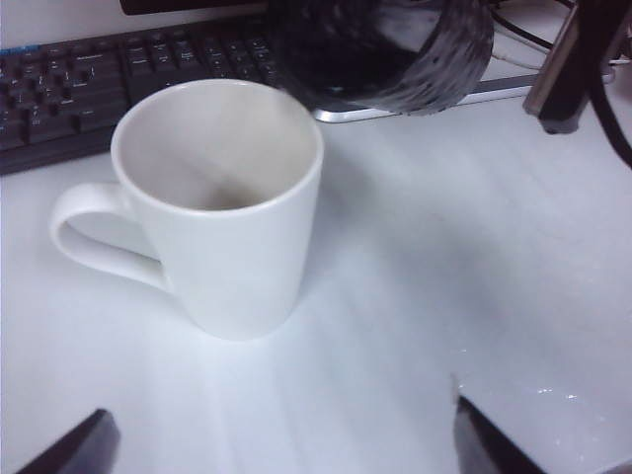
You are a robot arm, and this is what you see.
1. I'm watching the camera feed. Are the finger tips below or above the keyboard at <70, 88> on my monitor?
The finger tips appear below the keyboard at <70, 88> in the picture.
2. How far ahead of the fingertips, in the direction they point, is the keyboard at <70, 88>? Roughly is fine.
Around 293 mm forward.
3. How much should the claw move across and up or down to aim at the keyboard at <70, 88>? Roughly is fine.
189 mm left and 12 mm up should do it.
